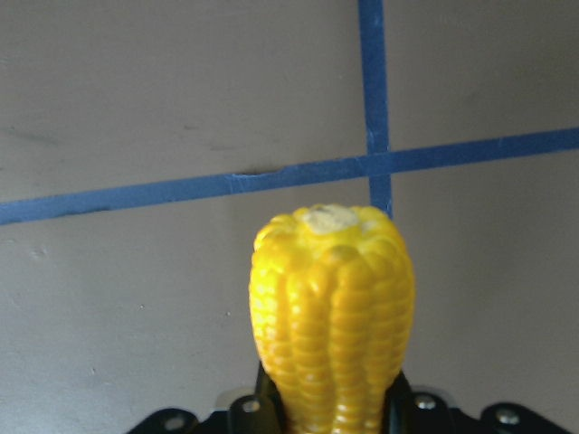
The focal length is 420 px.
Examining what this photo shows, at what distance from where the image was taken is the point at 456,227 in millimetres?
197

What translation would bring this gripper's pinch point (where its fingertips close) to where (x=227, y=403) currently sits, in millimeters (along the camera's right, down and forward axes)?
(-44, 32, 42)

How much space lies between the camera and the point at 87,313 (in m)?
0.203

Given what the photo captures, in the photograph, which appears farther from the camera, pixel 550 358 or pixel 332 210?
pixel 550 358

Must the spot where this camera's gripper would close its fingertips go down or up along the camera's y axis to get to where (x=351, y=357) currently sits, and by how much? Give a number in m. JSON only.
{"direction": "up", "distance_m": 0.022}

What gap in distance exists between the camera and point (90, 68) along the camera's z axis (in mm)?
168

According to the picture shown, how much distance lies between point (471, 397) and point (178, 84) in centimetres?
21.9

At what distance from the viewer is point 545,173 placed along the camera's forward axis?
0.624 feet

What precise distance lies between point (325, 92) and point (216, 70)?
0.045 metres

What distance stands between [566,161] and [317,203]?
115 mm

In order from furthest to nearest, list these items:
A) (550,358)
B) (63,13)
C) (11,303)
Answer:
(550,358), (11,303), (63,13)

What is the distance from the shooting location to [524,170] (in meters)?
0.189

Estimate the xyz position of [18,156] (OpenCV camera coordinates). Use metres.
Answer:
(-0.118, -0.025, 0.178)

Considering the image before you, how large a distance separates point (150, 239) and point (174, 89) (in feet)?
0.222

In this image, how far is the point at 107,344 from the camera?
0.685 ft

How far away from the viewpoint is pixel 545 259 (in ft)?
0.669

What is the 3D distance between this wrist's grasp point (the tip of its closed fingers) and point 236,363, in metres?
0.071

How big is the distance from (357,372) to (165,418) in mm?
51

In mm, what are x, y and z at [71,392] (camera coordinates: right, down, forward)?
(-116, 92, 217)

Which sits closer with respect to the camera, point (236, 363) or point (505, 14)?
point (505, 14)

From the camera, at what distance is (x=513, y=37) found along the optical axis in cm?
17.1

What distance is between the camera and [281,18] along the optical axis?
6.52 inches

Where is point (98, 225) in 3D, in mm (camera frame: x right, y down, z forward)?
(-88, 4, 189)

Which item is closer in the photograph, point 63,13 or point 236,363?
point 63,13

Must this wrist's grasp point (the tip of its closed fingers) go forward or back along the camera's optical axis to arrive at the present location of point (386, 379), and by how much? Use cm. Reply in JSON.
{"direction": "back", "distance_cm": 3.8}

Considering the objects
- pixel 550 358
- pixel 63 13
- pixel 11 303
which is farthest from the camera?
pixel 550 358

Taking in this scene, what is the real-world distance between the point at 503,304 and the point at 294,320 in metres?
0.150
